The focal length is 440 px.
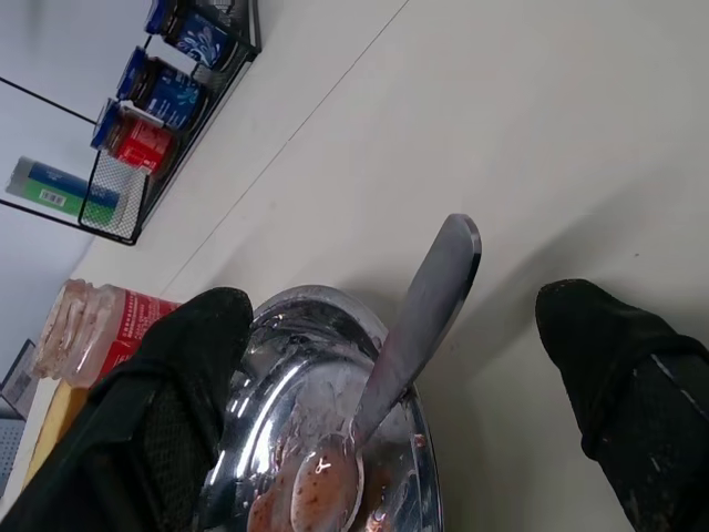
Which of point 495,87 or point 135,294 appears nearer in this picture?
point 495,87

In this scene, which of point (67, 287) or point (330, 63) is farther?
point (330, 63)

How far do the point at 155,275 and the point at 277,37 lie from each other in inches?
9.54

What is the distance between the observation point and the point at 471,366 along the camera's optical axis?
0.121 metres

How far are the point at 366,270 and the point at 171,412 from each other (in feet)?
0.382

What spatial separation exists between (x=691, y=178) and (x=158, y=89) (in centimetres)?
46.0

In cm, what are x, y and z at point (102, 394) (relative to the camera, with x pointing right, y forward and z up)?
(-3.7, 6.5, -1.9)

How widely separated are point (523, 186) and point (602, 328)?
0.065m

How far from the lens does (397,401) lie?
114 millimetres

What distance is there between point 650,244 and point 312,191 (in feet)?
0.539

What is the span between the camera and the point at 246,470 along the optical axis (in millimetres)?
184

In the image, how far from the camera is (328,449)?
155 mm

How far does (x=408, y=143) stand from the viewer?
0.596 ft

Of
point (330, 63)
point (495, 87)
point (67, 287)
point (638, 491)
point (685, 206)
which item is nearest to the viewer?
point (638, 491)

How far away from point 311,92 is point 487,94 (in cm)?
14.9

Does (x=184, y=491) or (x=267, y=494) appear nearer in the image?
(x=184, y=491)

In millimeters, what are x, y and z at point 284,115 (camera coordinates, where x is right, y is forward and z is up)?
(-44, 297, 103)

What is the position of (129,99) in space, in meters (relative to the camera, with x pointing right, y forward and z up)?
(-0.222, 0.438, 0.170)

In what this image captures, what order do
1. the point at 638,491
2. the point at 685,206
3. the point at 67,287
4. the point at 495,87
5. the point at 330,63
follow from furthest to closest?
the point at 330,63, the point at 67,287, the point at 495,87, the point at 685,206, the point at 638,491

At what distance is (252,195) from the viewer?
297 mm

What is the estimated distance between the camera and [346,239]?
19.3 cm

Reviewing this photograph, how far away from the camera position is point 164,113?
1.484ft

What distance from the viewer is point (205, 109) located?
18.05 inches
